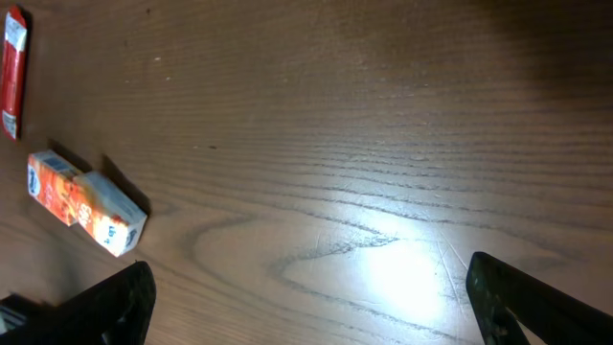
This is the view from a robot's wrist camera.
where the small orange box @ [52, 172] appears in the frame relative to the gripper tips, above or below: Above.
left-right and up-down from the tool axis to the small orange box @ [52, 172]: Left by 0.26 meters and down by 0.06 meters.
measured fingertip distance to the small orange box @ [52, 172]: 0.34 meters.
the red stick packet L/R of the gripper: Left.
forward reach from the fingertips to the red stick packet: 0.26 meters.
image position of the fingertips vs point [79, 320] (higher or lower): Higher.
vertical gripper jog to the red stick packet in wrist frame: Up by 0.07 meters.
